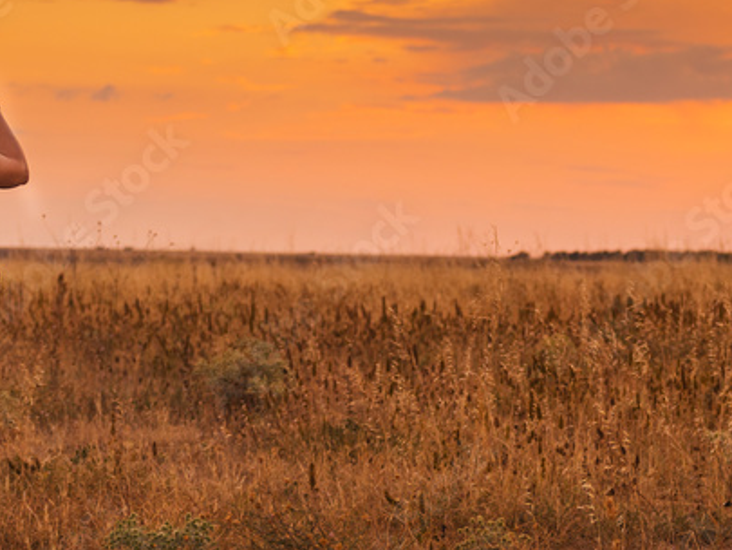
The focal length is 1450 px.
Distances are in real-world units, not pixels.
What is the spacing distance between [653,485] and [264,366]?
4.81 metres

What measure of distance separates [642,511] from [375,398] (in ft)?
11.1

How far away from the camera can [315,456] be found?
954 cm

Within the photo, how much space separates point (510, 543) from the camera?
6907 millimetres

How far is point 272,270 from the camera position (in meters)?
29.4

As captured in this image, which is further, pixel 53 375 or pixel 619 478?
pixel 53 375

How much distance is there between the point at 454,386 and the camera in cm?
1056

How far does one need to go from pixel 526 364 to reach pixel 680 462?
330cm

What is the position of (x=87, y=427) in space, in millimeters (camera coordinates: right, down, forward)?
(-2211, 1223, 11787)

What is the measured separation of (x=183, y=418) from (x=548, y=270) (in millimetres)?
11710

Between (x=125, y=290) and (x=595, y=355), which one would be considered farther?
(x=125, y=290)

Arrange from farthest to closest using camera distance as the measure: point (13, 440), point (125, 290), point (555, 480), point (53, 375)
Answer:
point (125, 290) > point (53, 375) > point (13, 440) > point (555, 480)

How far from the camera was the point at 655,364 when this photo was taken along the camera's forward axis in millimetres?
10890

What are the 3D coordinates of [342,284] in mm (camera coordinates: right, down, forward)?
(-338, 153, 21609)

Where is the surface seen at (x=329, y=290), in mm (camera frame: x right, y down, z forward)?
(-509, 226, 20962)

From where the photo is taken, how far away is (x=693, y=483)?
27.4ft

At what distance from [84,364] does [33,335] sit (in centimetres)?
174

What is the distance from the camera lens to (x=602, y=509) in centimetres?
779

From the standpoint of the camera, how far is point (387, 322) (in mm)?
13495

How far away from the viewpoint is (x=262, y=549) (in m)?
7.09

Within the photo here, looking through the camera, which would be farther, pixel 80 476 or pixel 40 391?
pixel 40 391

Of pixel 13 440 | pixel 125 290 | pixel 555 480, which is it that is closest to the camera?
pixel 555 480

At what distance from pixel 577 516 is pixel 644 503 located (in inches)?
15.0
